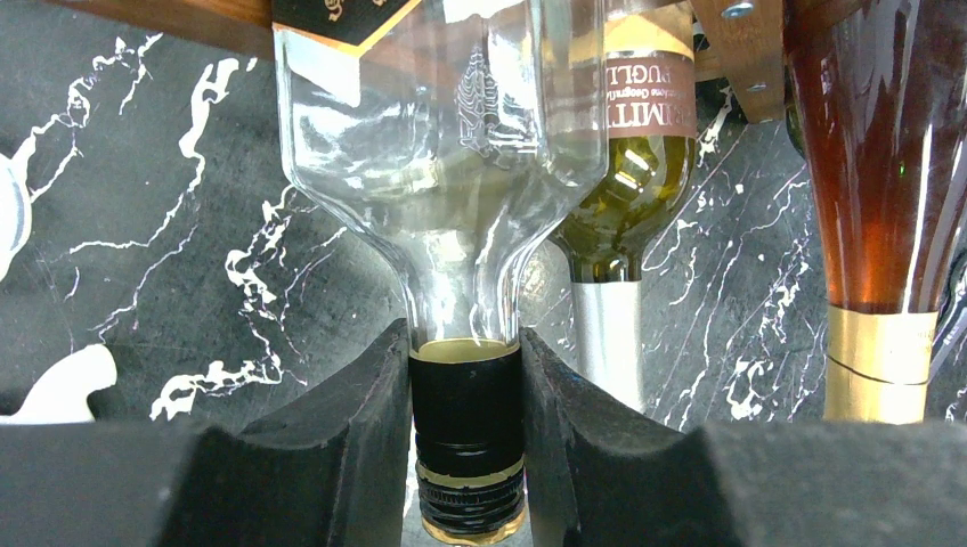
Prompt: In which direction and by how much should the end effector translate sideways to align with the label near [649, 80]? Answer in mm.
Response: Right: 62 mm

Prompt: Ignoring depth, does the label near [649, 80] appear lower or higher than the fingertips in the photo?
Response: Higher

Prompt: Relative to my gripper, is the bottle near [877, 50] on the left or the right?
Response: Right

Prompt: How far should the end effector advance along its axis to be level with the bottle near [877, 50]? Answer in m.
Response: 0.065 m

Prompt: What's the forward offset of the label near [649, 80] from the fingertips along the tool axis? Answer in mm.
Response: 76 mm

